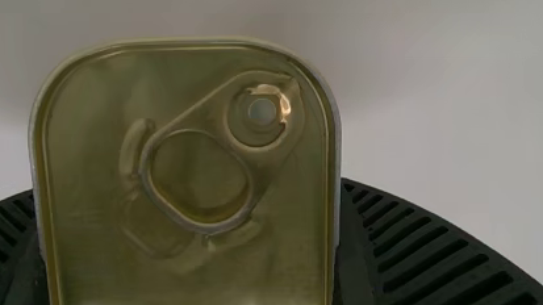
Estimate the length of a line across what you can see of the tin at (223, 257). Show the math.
Real size ≈ 5.1 cm
Edge pixels: (45, 257), (334, 257)
Size in the image = 334 - 45 = 289 px
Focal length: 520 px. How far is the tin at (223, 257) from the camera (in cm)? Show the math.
Distance = focal length × real size / size in the image = 520 × 5.1 / 289 = 9.2 cm
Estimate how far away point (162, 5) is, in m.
0.165
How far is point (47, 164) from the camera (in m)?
0.088
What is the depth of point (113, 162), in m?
0.089
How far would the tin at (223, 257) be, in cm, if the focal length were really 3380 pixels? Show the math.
Distance = focal length × real size / size in the image = 3380 × 5.1 / 289 = 59.6 cm
